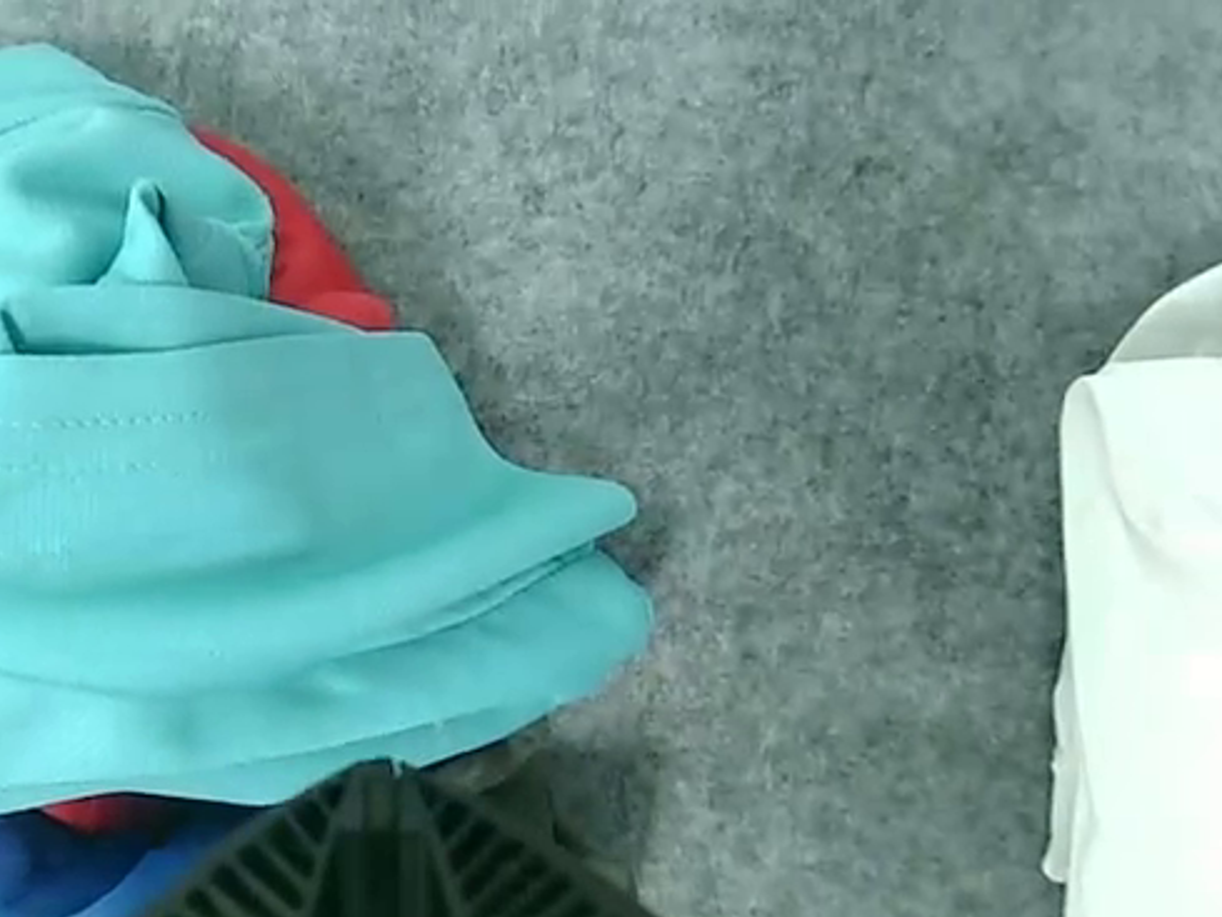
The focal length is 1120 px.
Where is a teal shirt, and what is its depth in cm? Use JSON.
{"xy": [46, 513], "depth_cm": 16.1}
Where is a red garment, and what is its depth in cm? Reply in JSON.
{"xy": [311, 273], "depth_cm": 22.0}
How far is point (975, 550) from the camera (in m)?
0.252
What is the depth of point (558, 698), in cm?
21.8
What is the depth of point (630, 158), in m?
0.248
